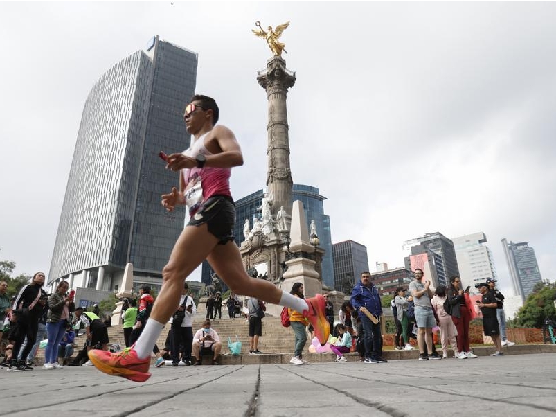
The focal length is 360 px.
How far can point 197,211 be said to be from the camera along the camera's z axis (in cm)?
268

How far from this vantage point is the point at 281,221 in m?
31.4

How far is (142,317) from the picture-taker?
22.9 feet

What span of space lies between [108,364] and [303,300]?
6.06 ft

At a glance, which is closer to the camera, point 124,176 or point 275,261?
point 275,261

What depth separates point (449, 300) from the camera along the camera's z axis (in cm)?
762

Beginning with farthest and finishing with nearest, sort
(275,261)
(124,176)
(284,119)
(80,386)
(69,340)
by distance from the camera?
(124,176) → (284,119) → (275,261) → (69,340) → (80,386)

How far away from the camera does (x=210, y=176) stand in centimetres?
279

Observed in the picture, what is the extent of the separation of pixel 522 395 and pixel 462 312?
7073 mm

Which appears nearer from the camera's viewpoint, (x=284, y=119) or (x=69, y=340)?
(x=69, y=340)

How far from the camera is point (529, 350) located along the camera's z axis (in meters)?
8.92

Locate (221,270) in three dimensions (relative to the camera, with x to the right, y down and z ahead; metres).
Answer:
(-0.45, 0.49, 2.84)

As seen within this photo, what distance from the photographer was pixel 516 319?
50.3 m

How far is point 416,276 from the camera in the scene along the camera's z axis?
7681mm

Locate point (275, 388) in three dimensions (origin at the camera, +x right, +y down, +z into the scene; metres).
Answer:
(-0.02, 1.12, 2.25)

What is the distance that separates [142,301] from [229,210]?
5.02 m

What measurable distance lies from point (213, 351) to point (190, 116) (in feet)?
19.8

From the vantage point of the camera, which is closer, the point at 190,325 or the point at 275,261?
the point at 190,325

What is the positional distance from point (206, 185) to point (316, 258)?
27.7 m

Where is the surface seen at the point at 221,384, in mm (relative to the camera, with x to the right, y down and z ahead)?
(-422, 1297, 2645)

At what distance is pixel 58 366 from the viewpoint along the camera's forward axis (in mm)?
6960

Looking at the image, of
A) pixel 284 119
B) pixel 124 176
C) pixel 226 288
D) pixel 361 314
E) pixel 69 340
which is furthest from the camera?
pixel 124 176

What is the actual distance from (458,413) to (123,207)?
73639 mm
